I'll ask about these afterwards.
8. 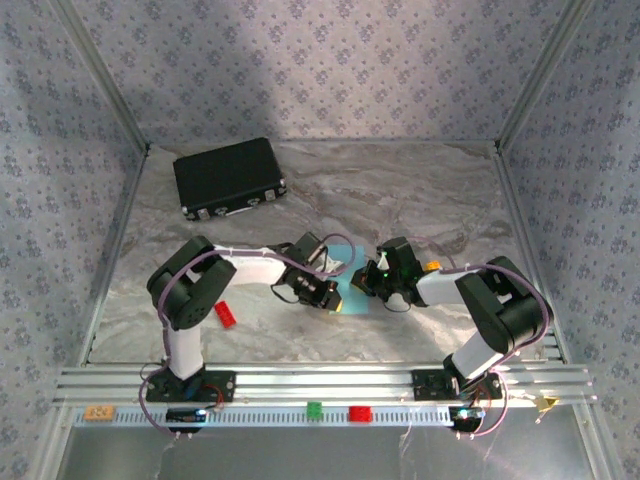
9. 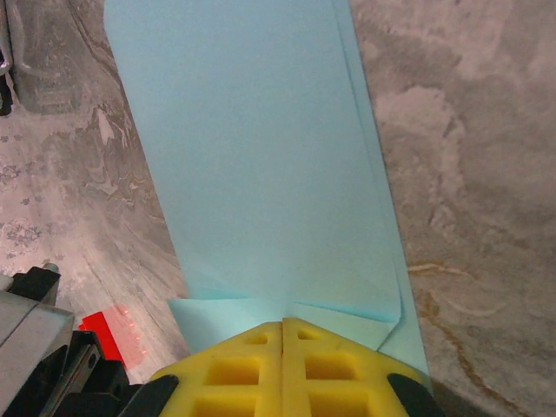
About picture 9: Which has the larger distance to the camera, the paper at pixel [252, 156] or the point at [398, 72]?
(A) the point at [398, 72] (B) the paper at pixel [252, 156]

(B)

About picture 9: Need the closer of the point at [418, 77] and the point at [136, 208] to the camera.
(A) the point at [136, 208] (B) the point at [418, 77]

(B)

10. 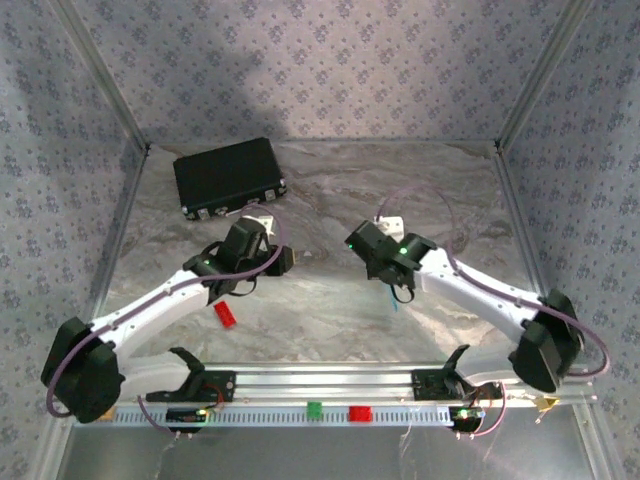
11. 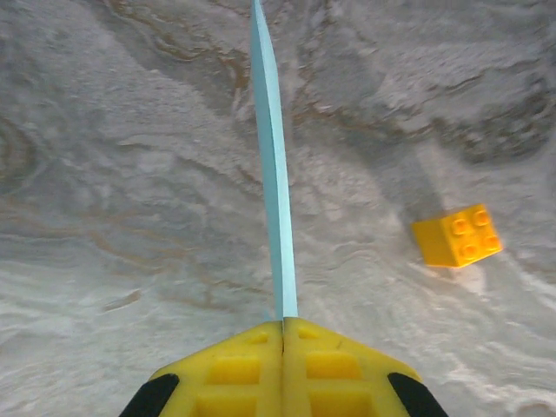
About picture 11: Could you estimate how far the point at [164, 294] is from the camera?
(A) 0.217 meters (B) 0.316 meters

(A)

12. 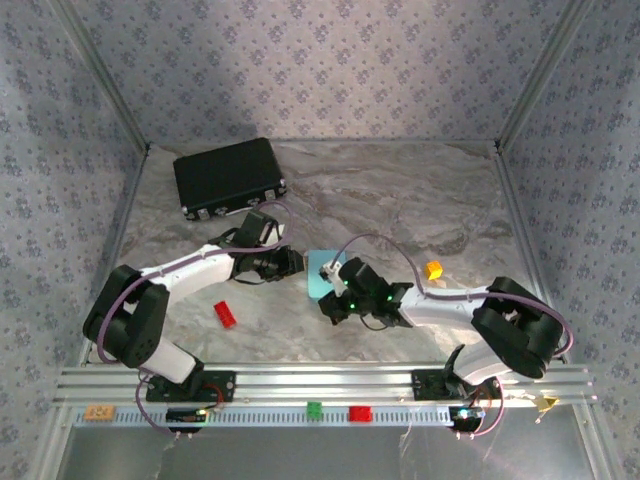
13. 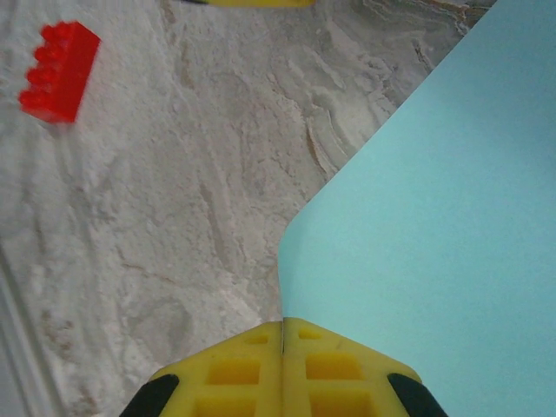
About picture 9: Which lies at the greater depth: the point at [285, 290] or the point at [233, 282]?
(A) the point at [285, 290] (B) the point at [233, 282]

(B)

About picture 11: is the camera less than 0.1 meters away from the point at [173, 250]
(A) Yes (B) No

(B)

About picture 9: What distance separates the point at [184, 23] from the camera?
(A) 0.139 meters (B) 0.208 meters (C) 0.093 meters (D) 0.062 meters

(C)

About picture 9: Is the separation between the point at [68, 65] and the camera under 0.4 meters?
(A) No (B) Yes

(B)

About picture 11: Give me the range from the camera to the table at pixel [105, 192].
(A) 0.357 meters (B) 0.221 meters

(B)

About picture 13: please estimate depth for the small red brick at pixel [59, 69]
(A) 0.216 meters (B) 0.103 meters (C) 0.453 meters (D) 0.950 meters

(A)

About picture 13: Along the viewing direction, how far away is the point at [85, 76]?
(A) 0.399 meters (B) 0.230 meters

(B)

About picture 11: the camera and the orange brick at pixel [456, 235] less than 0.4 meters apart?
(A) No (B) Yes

(B)

